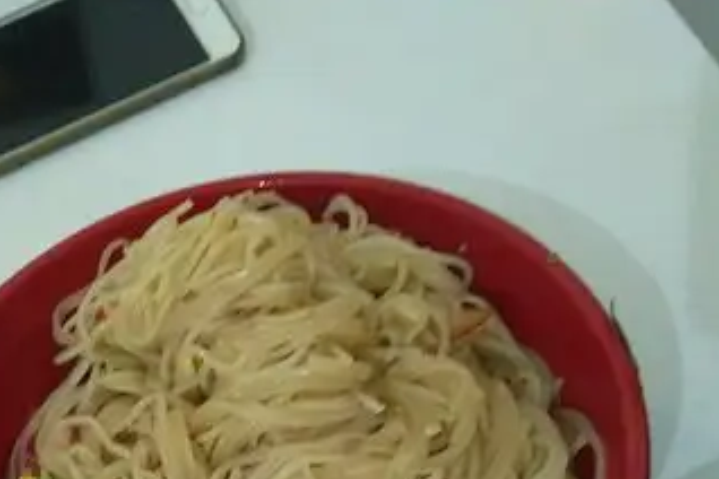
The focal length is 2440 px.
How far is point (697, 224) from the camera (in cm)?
80.4
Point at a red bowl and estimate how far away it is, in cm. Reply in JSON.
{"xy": [23, 371], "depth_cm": 77.5}
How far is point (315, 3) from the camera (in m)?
0.914
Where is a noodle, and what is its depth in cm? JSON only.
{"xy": [292, 450], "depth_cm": 72.2}
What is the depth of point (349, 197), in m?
0.764
